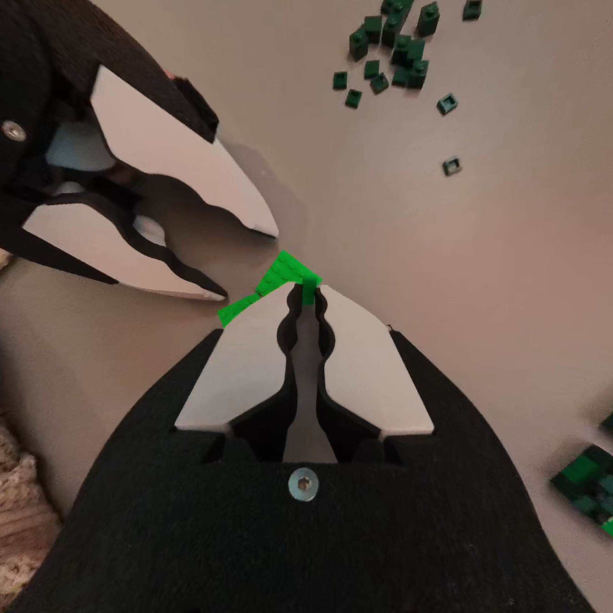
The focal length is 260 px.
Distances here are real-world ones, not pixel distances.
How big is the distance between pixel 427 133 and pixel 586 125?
0.079 meters

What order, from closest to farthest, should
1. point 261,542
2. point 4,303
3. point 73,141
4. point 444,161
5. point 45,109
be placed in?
point 261,542 → point 45,109 → point 73,141 → point 444,161 → point 4,303

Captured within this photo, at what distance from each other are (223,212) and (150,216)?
2.19 inches

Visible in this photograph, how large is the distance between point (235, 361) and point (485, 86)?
0.640 feet

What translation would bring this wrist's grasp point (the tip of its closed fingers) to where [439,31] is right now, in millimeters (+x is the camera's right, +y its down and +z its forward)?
(74, -145, 1)

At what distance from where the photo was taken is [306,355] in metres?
0.170

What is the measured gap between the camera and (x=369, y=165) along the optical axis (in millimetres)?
156

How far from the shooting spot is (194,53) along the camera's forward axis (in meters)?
0.169

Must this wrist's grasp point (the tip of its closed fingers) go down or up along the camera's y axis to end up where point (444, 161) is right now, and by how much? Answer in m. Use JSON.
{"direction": "up", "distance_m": 0.074}

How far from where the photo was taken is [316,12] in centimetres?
15.5

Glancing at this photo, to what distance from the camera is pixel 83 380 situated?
0.657 feet

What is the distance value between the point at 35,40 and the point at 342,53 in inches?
5.75

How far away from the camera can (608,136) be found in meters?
0.135

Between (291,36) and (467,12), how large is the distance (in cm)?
9.9

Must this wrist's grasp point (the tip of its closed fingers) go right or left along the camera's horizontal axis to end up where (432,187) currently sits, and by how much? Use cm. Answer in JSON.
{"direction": "right", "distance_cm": 7.3}

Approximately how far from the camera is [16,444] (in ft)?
0.675

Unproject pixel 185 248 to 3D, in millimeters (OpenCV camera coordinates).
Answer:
(-84, -40, 180)

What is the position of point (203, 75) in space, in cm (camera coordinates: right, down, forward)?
(-6.8, -15.2, 16.9)

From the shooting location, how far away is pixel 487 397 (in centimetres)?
15.3

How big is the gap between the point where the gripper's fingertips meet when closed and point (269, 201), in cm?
6.8

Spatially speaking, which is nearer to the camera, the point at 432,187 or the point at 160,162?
the point at 160,162

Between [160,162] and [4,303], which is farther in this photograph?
[4,303]

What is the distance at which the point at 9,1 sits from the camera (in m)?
0.075

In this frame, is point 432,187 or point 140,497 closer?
point 140,497

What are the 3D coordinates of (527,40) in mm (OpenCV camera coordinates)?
(118, -143, 138)

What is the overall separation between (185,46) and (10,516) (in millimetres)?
339

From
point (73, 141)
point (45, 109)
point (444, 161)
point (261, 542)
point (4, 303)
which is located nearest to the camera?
point (261, 542)
